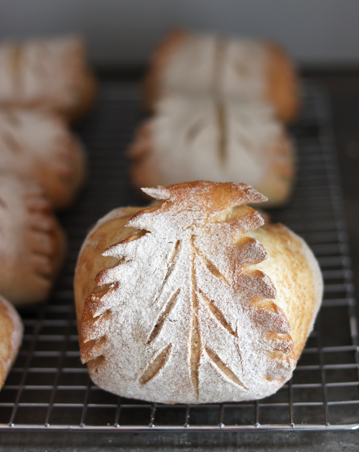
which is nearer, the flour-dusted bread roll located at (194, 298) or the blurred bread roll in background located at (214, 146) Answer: the flour-dusted bread roll
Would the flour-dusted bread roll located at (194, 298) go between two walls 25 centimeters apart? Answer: yes
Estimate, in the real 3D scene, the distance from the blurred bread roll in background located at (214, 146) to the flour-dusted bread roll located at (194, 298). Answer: 12.4 centimeters
